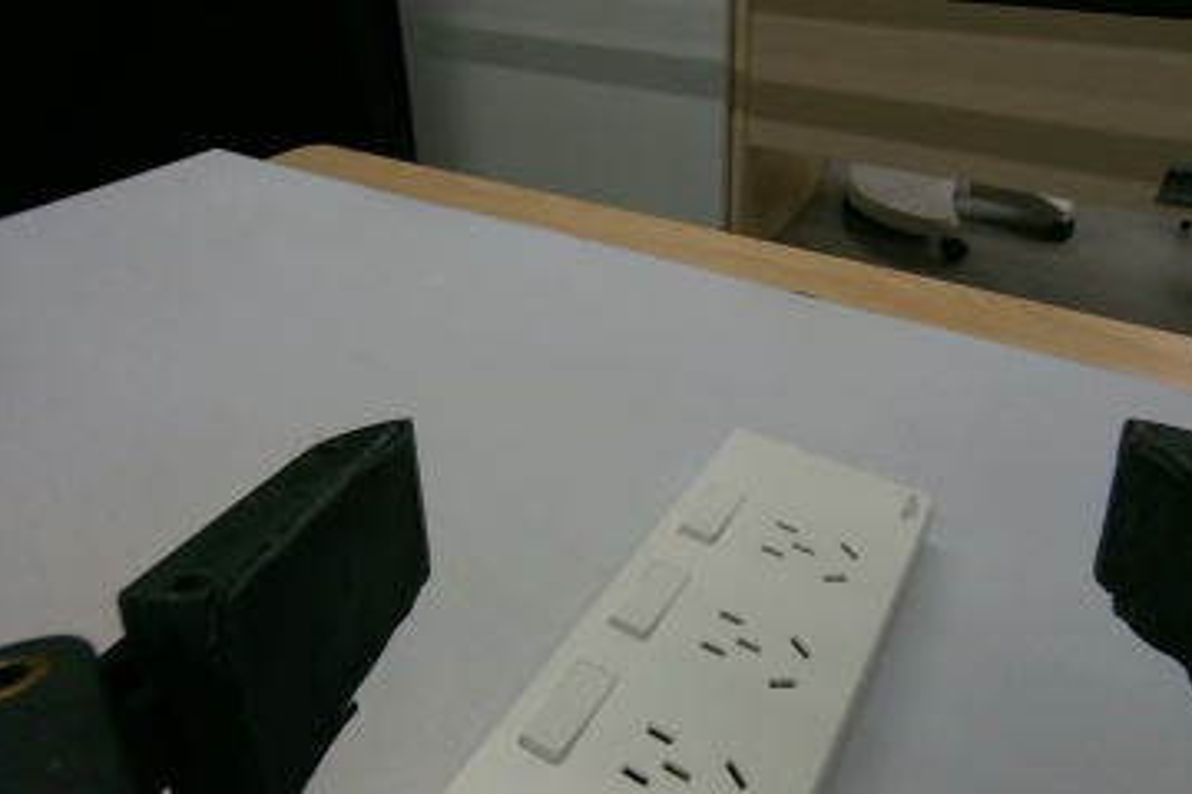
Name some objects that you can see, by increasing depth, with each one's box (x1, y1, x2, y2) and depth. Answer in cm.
- white power strip: [450, 433, 930, 794], 22.0 cm
- white chair base: [844, 165, 1073, 261], 179.0 cm

